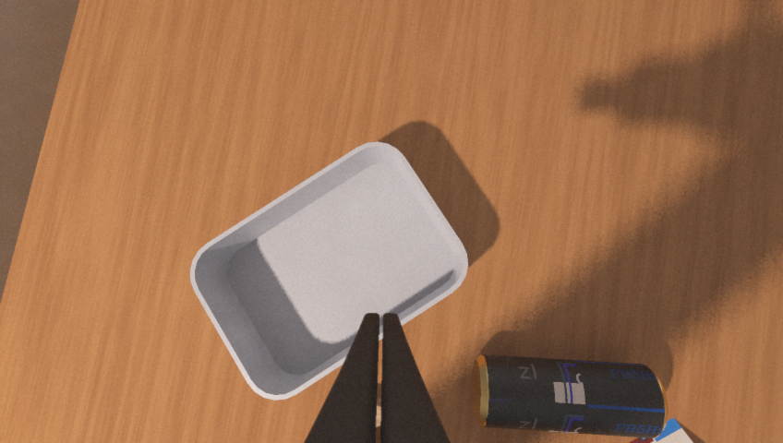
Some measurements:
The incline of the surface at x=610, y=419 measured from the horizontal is 18 degrees.
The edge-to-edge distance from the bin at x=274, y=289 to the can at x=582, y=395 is 0.057 m.
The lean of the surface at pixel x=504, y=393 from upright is 78 degrees.
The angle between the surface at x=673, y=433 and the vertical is 64 degrees.
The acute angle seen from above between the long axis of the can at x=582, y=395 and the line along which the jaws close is 2 degrees.
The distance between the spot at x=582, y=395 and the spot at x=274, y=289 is 0.256 m.
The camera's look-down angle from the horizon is 84 degrees.
